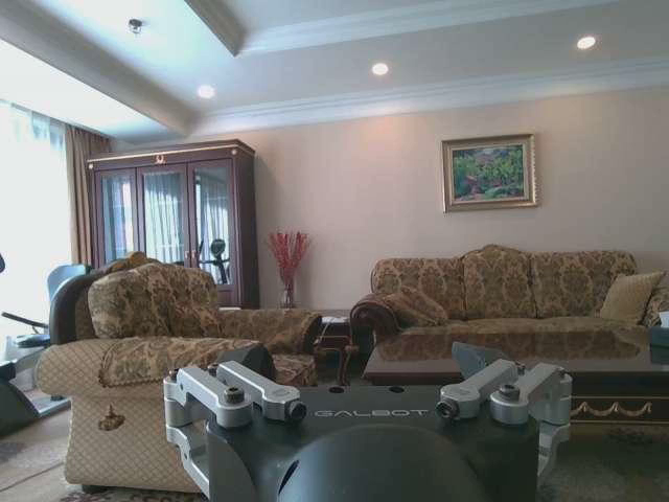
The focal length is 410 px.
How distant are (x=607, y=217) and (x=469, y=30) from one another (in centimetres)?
193.1

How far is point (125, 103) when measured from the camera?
128.18 inches

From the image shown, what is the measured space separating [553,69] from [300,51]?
2.163 m

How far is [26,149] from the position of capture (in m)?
3.458

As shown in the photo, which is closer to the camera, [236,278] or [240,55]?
[240,55]

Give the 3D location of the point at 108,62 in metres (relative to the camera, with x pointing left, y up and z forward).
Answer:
(1.668, 1.429, 2.993)

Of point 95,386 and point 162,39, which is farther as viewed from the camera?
point 162,39

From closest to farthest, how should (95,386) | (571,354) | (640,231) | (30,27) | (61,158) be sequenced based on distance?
(95,386), (571,354), (30,27), (640,231), (61,158)

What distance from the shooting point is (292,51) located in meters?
2.994

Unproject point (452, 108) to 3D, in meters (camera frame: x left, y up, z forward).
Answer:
(-1.042, 1.333, 3.674)

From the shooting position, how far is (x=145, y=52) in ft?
9.558

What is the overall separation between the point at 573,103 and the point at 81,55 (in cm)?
384.1

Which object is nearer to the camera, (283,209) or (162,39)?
(162,39)

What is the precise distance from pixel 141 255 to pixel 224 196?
1567 millimetres

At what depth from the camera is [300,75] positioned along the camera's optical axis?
11.133 ft

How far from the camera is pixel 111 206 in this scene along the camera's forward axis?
153.38 inches

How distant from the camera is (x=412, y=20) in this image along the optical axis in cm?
274.5

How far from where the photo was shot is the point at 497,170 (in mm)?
3595

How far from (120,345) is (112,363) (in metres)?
0.088

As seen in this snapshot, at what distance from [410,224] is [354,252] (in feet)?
1.862

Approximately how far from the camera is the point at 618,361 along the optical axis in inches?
64.06

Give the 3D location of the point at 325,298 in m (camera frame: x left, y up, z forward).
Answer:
(0.095, -0.391, 3.879)

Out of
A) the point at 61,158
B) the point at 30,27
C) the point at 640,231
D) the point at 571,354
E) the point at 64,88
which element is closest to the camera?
the point at 571,354
